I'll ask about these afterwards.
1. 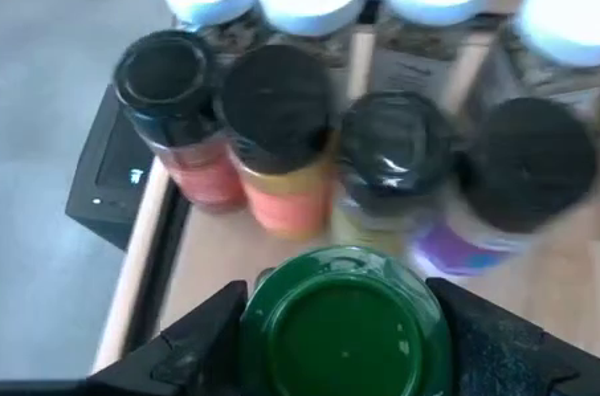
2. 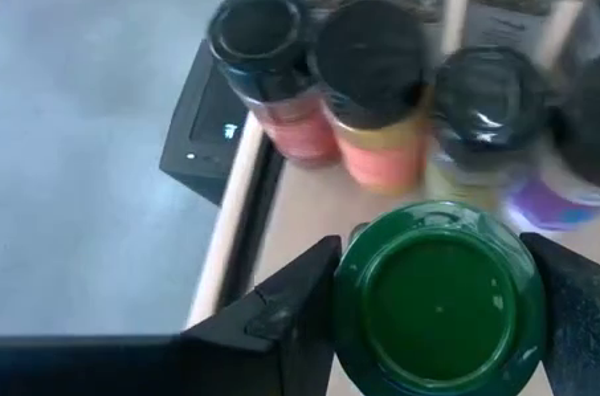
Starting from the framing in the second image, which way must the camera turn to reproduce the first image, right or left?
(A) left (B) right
B
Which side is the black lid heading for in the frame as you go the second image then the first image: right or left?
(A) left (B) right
A
